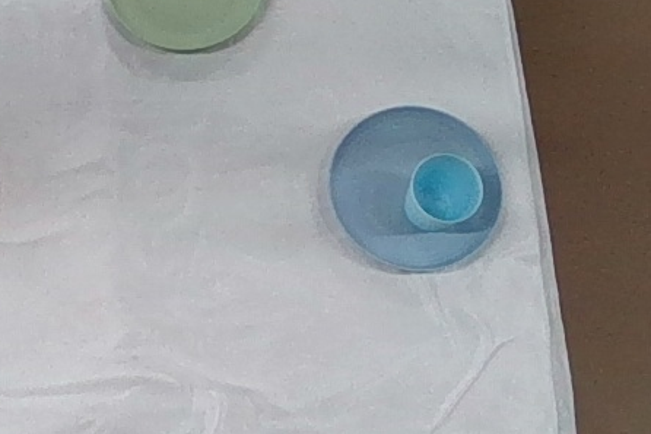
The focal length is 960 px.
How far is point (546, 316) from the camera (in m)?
1.059
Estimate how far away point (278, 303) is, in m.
1.068
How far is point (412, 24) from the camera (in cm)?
119.1
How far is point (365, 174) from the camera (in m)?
1.116
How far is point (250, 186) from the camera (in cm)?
111.8
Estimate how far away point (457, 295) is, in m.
1.068
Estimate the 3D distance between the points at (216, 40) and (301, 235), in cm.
26.4
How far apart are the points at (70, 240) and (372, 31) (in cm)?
45.0
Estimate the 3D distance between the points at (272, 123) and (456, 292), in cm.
28.6
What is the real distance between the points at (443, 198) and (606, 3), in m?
0.350
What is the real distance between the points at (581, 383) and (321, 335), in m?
0.283
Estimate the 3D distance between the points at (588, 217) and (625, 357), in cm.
16.1
